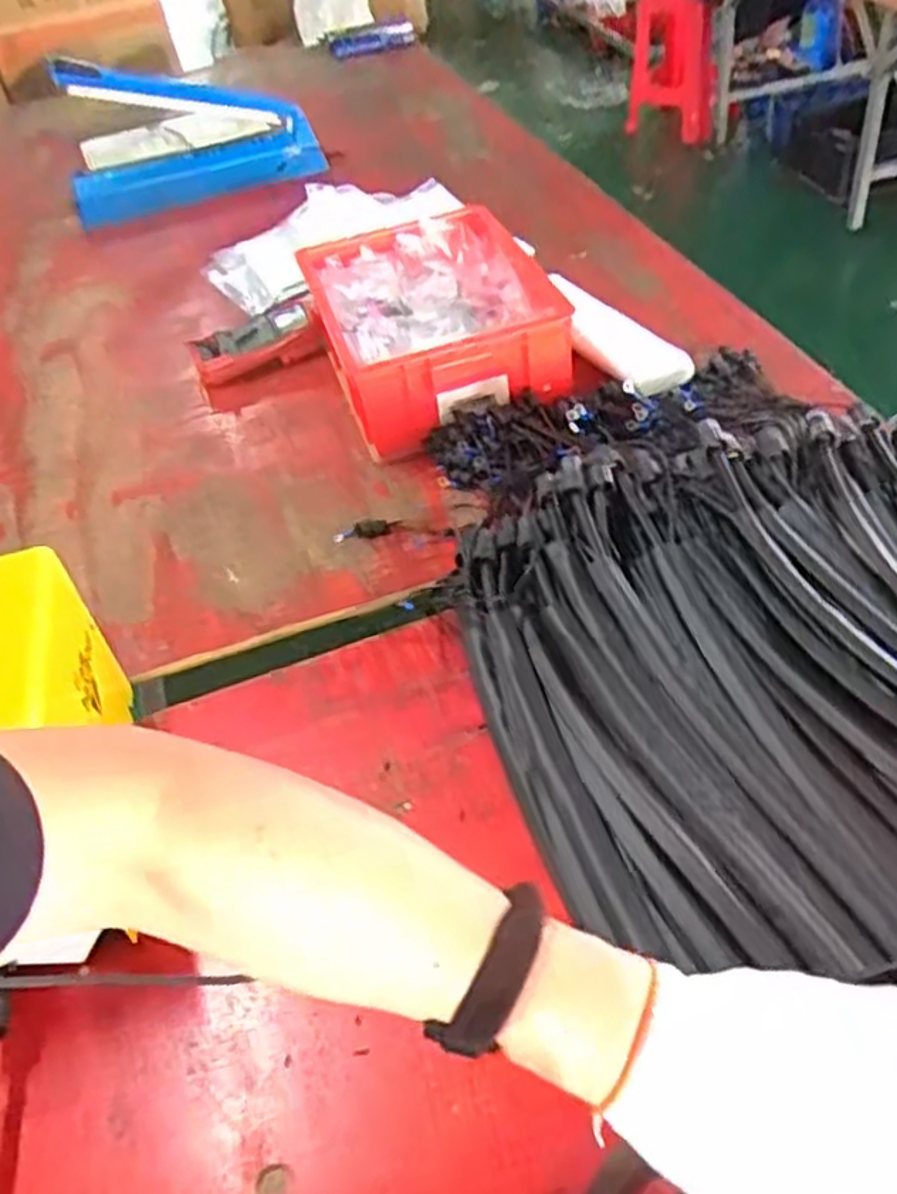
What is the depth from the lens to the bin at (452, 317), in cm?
128.4
